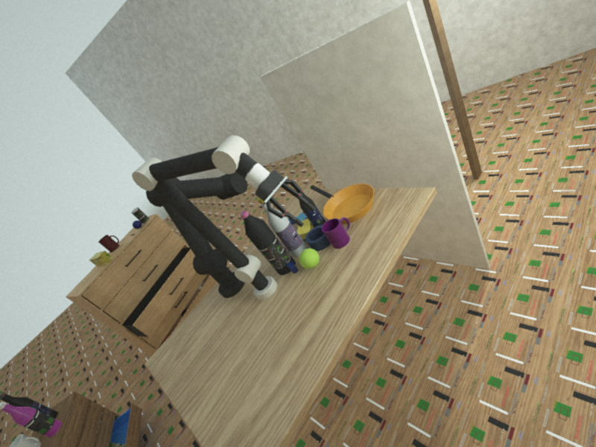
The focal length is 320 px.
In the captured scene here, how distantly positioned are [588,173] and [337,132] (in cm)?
142.9

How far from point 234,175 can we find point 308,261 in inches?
17.69

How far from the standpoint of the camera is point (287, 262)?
1.26 m

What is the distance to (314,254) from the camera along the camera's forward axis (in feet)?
3.91

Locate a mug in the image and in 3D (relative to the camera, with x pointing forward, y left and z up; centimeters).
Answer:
(337, 234), at (118.9, -15.0, -4.1)

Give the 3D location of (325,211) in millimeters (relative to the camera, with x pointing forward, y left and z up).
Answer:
(1413, -122, 55)

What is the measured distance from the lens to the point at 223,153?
0.82 meters

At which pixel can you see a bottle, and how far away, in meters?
[285,232], 1.259 meters

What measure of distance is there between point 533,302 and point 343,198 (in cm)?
96.0

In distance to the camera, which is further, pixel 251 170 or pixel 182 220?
pixel 182 220

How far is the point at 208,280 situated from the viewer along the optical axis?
2.72 m

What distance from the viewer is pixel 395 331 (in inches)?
64.35

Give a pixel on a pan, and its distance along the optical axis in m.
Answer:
[348,202], 1.434 m

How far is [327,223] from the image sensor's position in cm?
124.4

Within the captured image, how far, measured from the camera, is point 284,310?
1.13m

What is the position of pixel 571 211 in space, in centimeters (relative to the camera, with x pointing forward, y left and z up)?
(162.8, -141.1, 6.4)

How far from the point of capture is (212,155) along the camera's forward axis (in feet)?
2.73

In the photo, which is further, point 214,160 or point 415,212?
point 415,212

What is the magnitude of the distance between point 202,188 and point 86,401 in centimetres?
159.1

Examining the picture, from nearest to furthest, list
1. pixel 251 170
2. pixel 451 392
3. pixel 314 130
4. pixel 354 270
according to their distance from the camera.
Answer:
pixel 251 170
pixel 354 270
pixel 451 392
pixel 314 130
